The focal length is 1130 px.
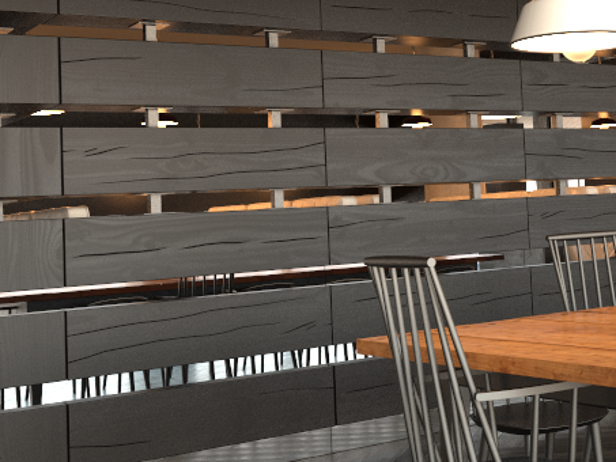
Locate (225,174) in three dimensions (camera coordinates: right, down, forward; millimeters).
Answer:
(-356, -266, 5459)

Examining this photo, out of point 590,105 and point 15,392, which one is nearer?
point 15,392

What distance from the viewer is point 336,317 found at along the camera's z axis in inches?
224

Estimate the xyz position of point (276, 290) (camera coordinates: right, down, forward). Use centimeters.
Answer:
(-12, 28, 561)

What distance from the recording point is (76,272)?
5177 mm

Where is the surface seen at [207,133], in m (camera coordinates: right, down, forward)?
(-0.43, -0.45, 5.42)

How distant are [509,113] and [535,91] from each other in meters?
0.20

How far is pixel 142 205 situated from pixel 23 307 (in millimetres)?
6234

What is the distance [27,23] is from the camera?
538 centimetres

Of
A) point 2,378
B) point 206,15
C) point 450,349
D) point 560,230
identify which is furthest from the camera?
point 560,230

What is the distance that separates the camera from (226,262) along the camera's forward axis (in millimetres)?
5456

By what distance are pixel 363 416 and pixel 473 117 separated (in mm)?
1710

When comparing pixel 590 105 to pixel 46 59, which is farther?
pixel 590 105

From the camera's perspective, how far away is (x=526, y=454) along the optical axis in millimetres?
3458

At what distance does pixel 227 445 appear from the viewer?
5.45 meters

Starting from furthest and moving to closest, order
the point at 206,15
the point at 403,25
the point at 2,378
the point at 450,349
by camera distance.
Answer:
the point at 403,25
the point at 206,15
the point at 2,378
the point at 450,349

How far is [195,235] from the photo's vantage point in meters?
5.39

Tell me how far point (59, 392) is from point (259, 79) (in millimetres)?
1615

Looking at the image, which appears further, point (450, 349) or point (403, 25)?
point (403, 25)

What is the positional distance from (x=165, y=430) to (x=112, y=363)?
383 mm

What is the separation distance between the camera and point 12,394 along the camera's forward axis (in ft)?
16.8

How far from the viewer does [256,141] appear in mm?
5522

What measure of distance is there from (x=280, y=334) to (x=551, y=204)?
1738 mm
